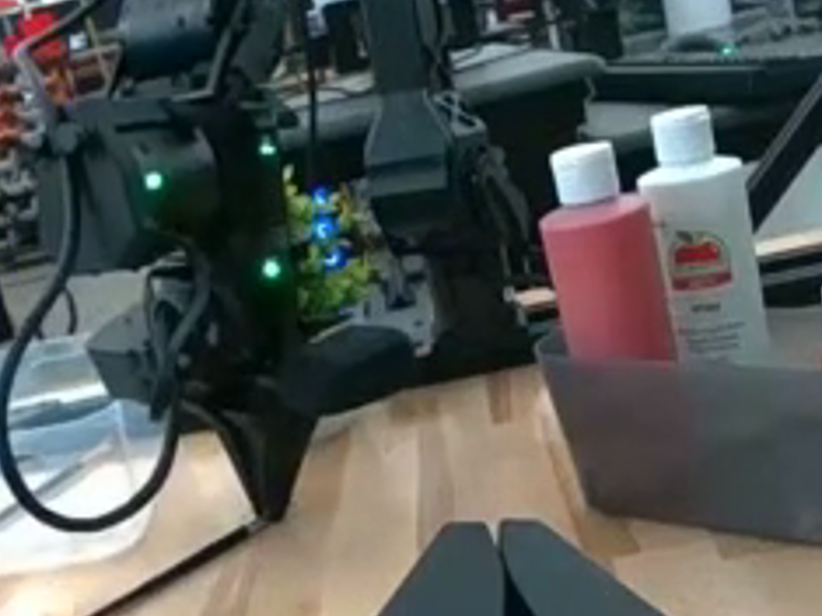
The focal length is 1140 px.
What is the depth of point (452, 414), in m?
0.704
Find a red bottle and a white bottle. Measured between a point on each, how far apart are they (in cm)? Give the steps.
Red bottle: pixel (596, 232), depth ≈ 49.9 cm
White bottle: pixel (697, 187), depth ≈ 52.8 cm
Difference in the image plane ≈ 5.8 cm
Depth difference = 52.8 − 49.9 = 2.9 cm
Straight-line distance = √(difference in the image plane² + depth difference²) = √(5.8² + 2.9²) = 6.5 cm
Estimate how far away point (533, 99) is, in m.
1.056
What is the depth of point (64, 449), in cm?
70.3
